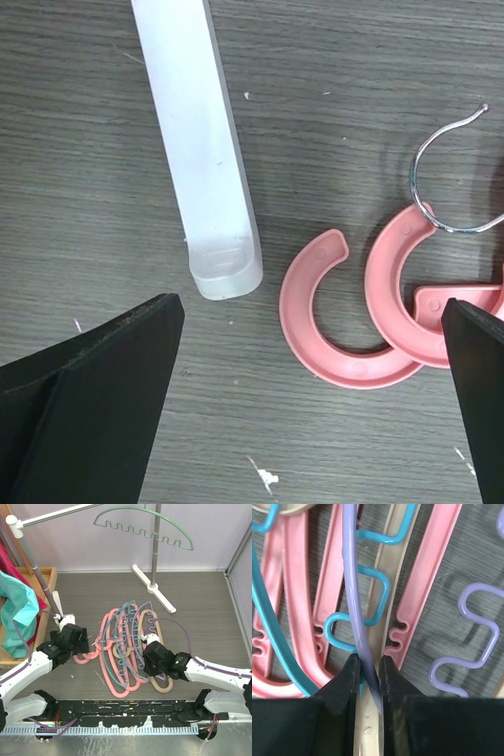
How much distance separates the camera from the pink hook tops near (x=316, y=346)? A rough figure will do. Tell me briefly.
Looking through the camera, the pink hook tops near (x=316, y=346) is about 22 cm away.
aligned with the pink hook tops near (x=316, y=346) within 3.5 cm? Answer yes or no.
No.
